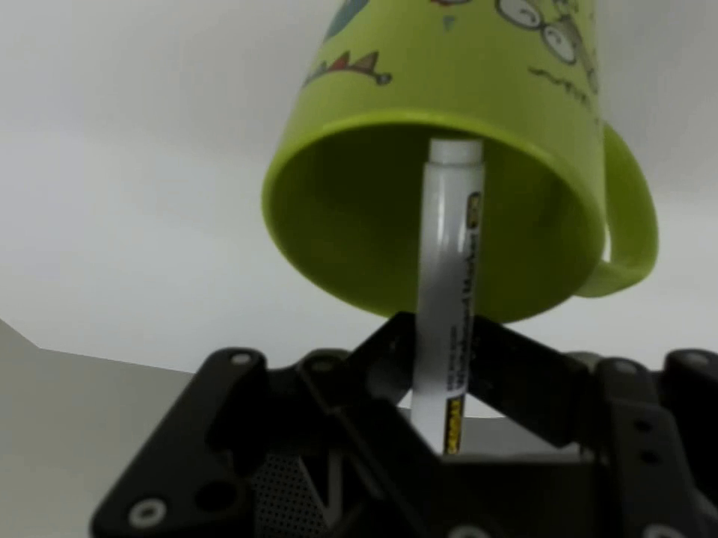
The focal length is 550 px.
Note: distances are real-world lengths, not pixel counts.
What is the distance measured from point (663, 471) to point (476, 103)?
72 millimetres

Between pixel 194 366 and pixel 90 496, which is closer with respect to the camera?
pixel 194 366

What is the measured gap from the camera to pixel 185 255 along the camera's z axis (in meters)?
0.366

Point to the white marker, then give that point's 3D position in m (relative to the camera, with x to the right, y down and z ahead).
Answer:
(450, 254), at (0.022, -0.004, 0.135)

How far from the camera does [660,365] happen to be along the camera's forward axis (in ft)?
1.179

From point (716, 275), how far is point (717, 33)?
138mm

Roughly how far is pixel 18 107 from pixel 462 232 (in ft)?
0.844

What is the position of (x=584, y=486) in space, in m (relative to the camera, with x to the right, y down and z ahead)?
(0.035, 0.033, 0.086)

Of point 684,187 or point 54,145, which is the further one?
point 54,145

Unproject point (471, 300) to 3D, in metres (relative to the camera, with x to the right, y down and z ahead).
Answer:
(0.029, 0.008, 0.141)

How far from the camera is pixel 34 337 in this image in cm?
58.1

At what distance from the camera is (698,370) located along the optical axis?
116 millimetres

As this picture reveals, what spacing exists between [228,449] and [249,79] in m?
0.177

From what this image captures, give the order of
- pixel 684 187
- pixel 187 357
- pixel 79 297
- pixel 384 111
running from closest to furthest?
pixel 384 111 → pixel 684 187 → pixel 79 297 → pixel 187 357

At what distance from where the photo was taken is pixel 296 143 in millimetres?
122

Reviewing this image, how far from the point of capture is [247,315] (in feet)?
1.387

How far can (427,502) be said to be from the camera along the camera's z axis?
0.077 meters

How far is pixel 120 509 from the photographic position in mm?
80
